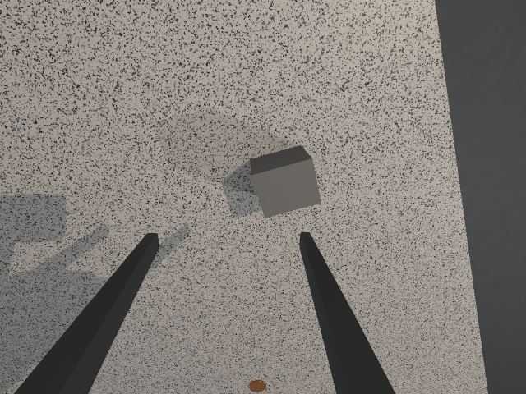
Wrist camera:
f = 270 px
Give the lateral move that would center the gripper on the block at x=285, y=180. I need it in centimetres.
Right: 3.5 cm.
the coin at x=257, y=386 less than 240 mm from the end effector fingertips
No.
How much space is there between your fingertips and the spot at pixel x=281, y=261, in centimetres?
17.2 cm.
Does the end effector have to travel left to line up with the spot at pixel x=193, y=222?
Yes.
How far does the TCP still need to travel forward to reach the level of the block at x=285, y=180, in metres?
0.083 m.
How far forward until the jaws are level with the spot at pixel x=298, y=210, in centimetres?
12.5 cm.
